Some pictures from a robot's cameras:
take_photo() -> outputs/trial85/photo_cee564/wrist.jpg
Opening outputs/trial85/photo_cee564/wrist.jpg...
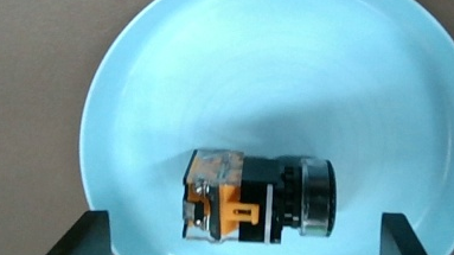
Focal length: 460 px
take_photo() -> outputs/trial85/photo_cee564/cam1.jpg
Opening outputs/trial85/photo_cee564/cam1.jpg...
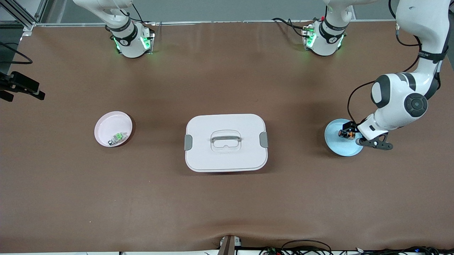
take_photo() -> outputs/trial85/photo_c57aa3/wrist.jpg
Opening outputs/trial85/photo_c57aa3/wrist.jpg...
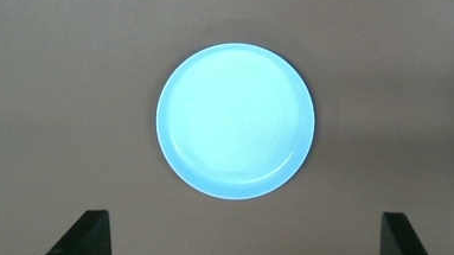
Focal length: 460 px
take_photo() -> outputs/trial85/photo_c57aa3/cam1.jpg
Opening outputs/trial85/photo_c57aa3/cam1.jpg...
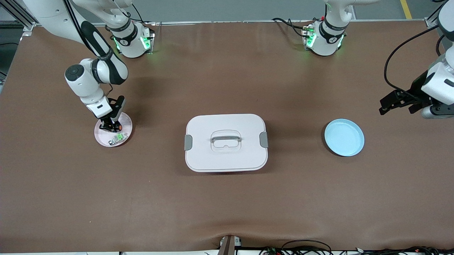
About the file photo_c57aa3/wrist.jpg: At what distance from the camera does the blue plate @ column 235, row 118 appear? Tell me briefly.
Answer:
Measured from the camera, the blue plate @ column 235, row 118 is 55.1 centimetres away.
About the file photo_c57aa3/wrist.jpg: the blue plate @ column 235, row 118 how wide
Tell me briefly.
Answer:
The real width of the blue plate @ column 235, row 118 is roughly 18.7 centimetres.
